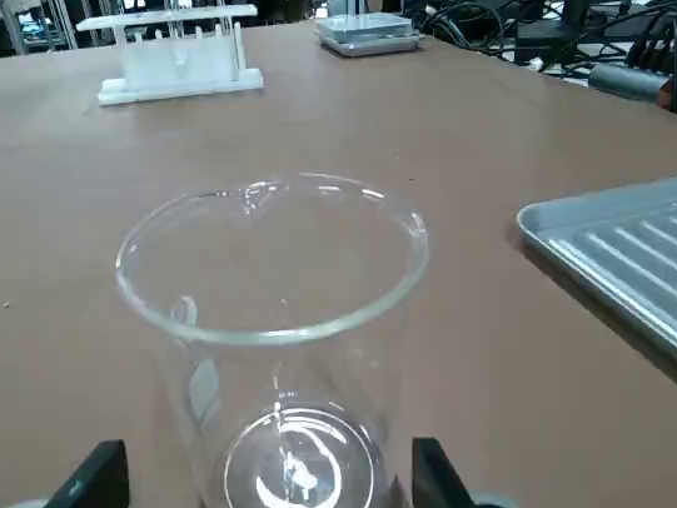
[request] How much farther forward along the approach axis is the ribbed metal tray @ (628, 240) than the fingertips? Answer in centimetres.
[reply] 13.9 centimetres
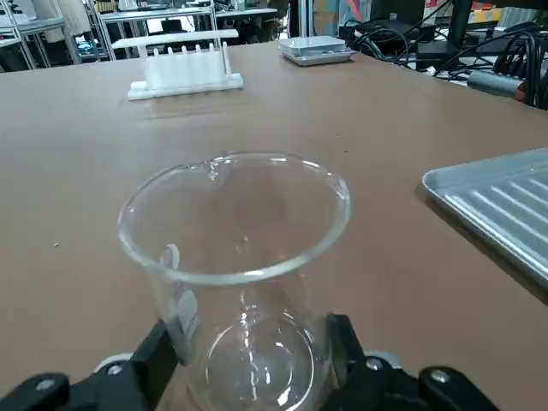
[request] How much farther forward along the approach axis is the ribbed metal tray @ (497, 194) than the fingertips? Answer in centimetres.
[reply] 13.0 centimetres
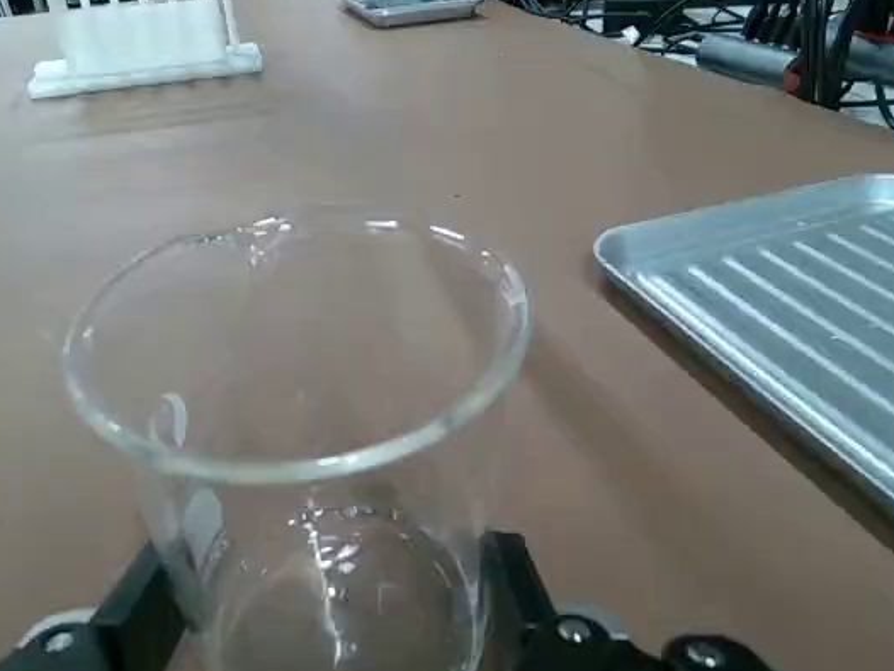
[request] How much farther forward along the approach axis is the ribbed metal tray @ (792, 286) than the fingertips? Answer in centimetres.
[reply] 13.2 centimetres
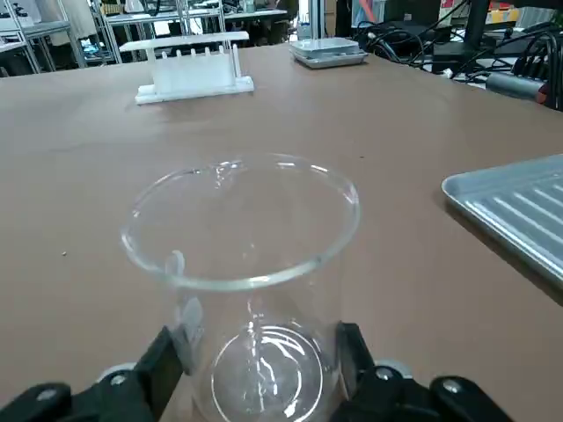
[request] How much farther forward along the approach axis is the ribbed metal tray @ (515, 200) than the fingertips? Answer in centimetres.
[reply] 12.9 centimetres
